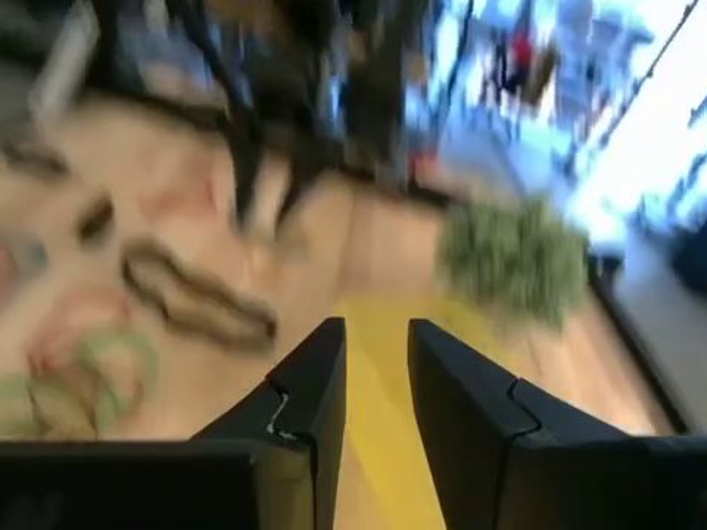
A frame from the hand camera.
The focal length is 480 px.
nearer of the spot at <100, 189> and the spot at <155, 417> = spot at <155, 417>
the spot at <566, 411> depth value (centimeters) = 7
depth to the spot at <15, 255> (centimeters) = 37
